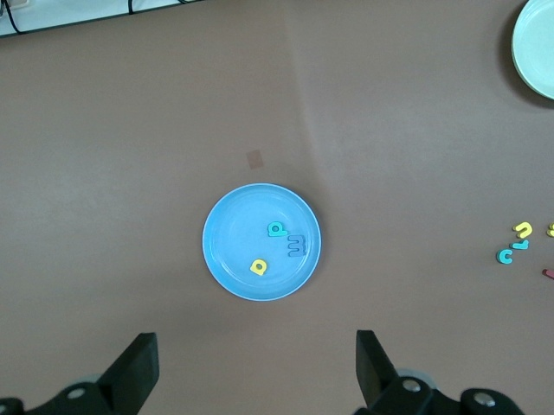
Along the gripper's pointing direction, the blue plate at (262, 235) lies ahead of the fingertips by 414 millimeters.
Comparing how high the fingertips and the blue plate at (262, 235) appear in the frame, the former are lower.
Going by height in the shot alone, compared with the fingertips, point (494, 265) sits higher.
